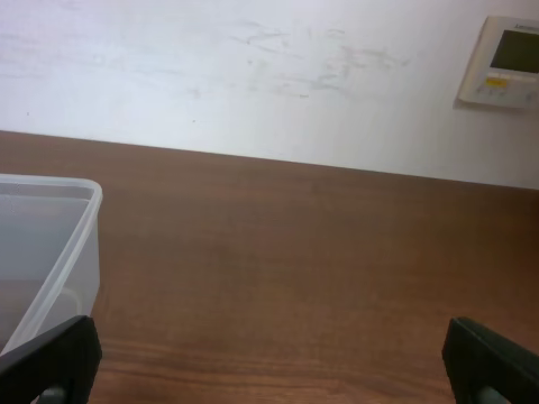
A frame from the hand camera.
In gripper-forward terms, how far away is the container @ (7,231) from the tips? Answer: 7.3 inches in the pointing direction.
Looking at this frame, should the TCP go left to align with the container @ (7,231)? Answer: Yes.
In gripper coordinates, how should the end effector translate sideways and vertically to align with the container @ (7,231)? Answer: Shift 8.5 inches left and 2.9 inches down.
